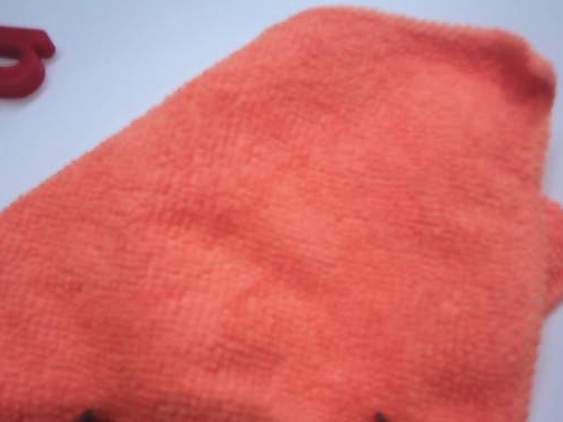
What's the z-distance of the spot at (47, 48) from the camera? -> 14.7 centimetres.
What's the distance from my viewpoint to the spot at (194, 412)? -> 8.8 centimetres.
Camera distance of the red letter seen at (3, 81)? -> 14.1 centimetres.
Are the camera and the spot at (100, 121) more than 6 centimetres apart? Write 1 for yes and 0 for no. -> 1
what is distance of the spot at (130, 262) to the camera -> 10.2 centimetres.
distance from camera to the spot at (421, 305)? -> 10.7 centimetres.
